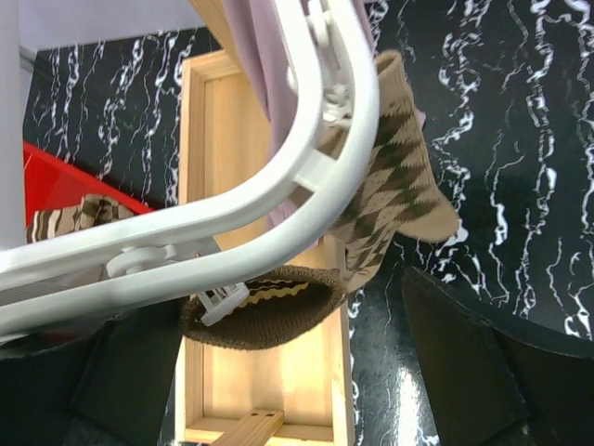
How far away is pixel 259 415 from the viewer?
1.571 ft

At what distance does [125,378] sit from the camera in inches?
3.64

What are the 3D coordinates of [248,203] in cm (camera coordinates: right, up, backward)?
(-1.3, 0.6, -9.3)

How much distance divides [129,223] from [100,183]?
0.543 metres

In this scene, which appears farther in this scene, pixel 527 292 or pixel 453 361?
pixel 527 292

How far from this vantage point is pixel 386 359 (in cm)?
47.3

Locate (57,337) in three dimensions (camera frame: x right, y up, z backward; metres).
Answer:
(-0.053, -0.024, -0.078)

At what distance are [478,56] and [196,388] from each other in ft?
2.010

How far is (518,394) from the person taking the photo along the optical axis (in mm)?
71

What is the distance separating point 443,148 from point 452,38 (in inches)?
6.44

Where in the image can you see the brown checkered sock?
[393,186]

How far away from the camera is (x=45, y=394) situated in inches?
2.50

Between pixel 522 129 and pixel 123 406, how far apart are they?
20.90 inches

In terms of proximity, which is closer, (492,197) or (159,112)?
(492,197)

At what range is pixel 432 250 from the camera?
18.80 inches

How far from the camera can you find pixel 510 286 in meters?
0.444

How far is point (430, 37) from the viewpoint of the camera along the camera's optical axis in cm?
52.2

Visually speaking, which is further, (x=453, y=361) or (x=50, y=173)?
(x=50, y=173)
